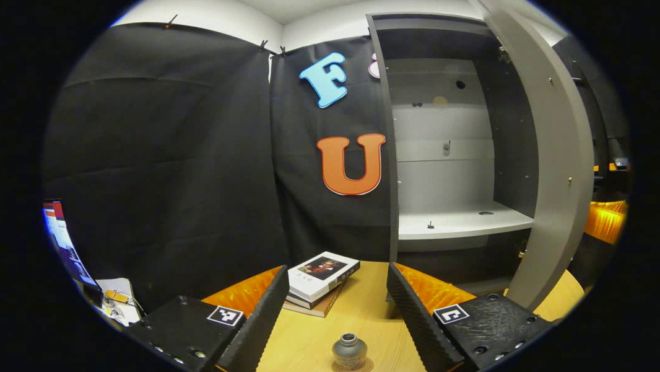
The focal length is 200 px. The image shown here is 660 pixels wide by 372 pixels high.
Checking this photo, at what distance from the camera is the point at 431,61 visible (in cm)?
53.0

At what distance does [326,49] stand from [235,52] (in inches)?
20.03

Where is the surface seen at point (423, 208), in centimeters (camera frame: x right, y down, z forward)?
(29.6, 8.2, 57.8)

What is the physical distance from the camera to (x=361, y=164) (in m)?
0.858

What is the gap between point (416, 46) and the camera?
43.3 centimetres

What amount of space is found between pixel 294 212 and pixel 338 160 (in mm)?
373

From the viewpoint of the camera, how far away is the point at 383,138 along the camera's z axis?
31.93 inches

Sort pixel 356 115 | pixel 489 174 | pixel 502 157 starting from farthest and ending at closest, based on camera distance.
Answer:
pixel 356 115 > pixel 489 174 > pixel 502 157

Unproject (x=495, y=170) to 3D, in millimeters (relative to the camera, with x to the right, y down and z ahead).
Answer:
(559, -57, 496)

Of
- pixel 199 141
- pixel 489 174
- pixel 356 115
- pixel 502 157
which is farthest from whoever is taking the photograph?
pixel 356 115

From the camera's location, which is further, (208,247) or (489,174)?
(208,247)

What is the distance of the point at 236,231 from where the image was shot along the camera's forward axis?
0.778 meters

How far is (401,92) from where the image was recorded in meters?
0.598

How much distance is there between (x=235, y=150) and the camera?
2.533 feet

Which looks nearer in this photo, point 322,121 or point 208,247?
point 208,247

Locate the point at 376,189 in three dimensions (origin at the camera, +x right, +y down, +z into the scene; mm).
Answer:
(202, 17, 839)

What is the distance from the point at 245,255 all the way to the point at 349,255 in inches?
19.71

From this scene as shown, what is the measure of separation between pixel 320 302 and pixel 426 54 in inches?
39.99

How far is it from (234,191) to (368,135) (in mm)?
645

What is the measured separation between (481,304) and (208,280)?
3.033 ft

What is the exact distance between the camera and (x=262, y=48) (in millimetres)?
781

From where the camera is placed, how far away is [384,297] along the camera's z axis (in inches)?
21.91

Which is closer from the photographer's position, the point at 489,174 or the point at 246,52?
the point at 489,174
